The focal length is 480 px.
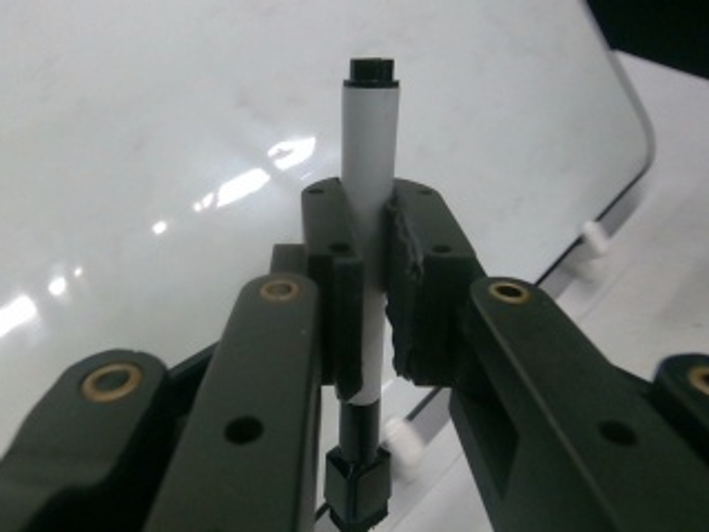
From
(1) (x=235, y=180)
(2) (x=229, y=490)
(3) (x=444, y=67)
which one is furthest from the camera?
(3) (x=444, y=67)

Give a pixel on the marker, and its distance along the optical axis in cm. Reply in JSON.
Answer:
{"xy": [368, 167], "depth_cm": 10.2}

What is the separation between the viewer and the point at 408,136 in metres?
0.233

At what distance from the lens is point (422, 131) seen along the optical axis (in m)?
0.238

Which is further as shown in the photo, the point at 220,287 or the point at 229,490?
the point at 220,287

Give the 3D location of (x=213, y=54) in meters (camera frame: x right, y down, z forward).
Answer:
(-0.057, -0.086, 0.193)

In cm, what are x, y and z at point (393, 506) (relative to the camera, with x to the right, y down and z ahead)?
(1.7, 10.7, 21.4)

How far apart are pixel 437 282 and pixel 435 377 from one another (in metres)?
0.020

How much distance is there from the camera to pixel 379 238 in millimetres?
109

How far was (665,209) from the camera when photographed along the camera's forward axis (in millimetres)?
347

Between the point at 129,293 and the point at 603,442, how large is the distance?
0.153 meters

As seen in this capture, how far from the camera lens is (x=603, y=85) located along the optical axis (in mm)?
319

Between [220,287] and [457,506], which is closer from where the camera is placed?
[220,287]

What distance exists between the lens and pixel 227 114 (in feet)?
0.627

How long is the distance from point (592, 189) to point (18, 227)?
29.3cm

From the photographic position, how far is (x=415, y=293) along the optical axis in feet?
0.288

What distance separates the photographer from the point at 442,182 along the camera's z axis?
23.9 centimetres

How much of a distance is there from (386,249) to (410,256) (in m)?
0.018
